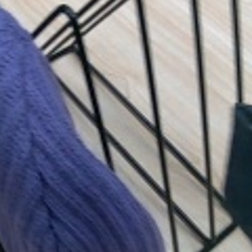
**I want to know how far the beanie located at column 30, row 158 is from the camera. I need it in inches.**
5.8 in

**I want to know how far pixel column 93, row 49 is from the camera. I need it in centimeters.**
38.9 cm

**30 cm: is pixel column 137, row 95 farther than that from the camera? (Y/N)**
Y

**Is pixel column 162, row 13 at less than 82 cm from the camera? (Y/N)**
Y

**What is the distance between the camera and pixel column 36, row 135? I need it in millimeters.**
148 mm

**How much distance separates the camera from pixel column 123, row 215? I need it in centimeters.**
16.2 cm

